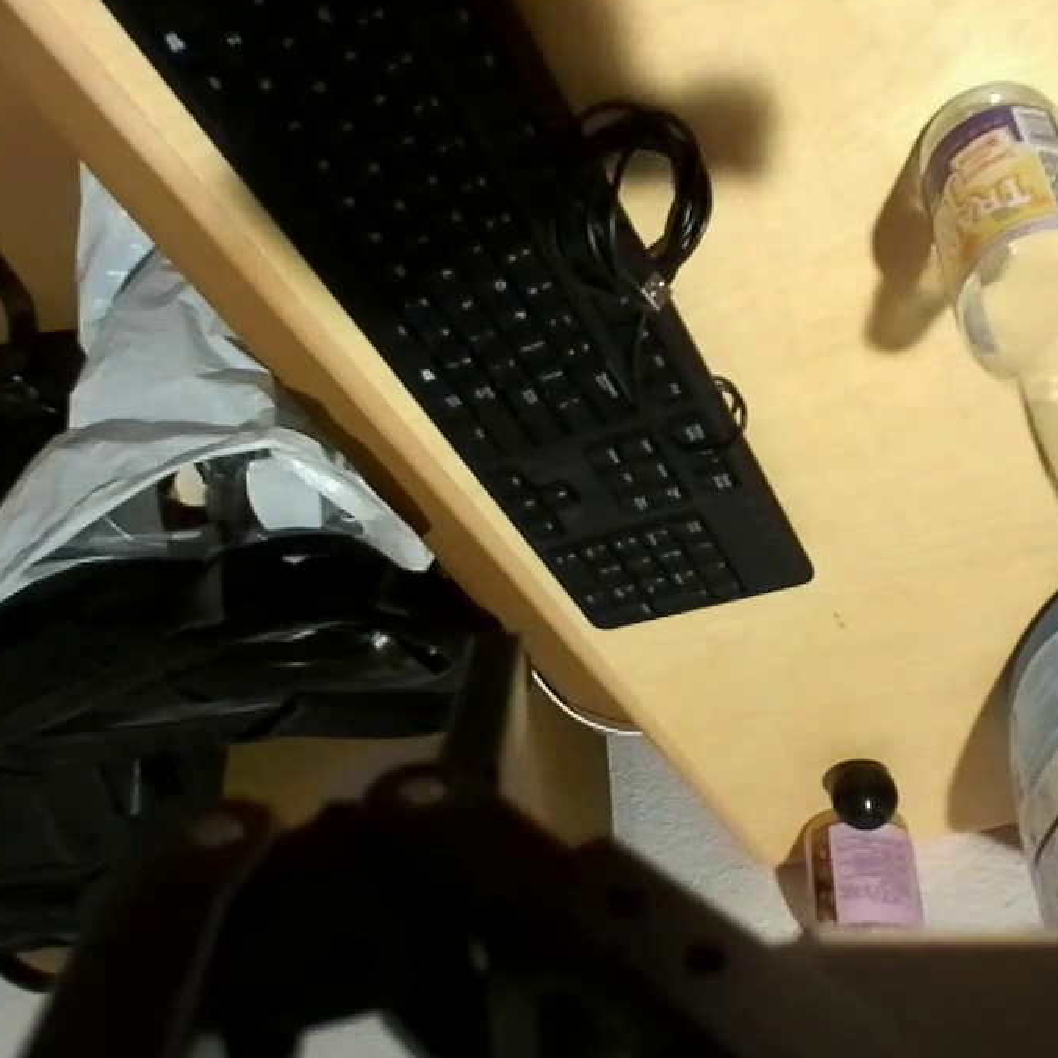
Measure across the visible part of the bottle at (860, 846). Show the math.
Physical size ≈ 7.8 cm
Opposite edges: (804, 855), (910, 839)
Size in the image = √((910 − 804)² + (855 − 839)²) = 107 px
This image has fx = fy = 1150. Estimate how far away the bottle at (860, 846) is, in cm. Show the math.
Depth = focal length × physical size ÷ size in the image = 1150 × 7.8 ÷ 107 = 83.8 cm
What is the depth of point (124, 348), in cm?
70.0
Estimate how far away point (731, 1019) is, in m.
0.078
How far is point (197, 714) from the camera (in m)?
0.707
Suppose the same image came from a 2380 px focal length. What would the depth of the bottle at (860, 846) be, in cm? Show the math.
Depth = focal length × physical size ÷ size in the image = 2380 × 7.8 ÷ 107 = 173.5 cm
